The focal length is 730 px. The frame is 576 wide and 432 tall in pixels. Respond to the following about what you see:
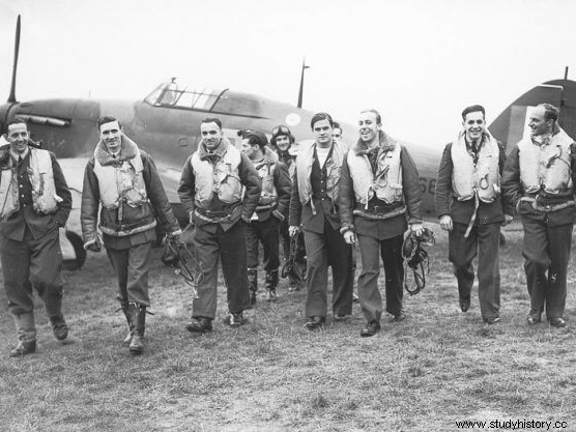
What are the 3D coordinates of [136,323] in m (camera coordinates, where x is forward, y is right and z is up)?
(6.43, -1.34, -0.95)

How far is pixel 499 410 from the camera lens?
427cm

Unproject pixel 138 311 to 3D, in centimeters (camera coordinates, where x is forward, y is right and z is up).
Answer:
(645, -132, -84)

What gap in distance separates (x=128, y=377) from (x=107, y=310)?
3.26 metres

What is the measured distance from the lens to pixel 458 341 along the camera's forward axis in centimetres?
594

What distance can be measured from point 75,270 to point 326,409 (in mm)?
7496

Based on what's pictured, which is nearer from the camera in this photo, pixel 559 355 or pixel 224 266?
pixel 559 355

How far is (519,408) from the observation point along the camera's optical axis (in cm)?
428

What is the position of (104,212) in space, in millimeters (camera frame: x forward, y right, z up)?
(6533, -1646, 28)

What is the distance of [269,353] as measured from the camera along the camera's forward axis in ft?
19.7

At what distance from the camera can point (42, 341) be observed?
7.21 m

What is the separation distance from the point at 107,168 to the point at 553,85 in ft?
25.1

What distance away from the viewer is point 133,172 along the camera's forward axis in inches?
255

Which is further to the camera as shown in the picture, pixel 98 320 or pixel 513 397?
pixel 98 320

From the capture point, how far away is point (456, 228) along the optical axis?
670cm

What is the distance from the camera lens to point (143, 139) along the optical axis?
12170 mm

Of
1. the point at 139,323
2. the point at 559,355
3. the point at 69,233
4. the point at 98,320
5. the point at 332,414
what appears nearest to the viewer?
the point at 332,414

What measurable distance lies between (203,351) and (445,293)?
3.25 meters

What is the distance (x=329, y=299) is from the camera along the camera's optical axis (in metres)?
8.25

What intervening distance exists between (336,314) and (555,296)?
2.05 metres

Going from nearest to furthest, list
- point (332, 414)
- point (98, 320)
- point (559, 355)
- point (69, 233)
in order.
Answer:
point (332, 414) → point (559, 355) → point (98, 320) → point (69, 233)

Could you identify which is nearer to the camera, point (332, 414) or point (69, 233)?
point (332, 414)

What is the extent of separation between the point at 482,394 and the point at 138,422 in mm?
2181
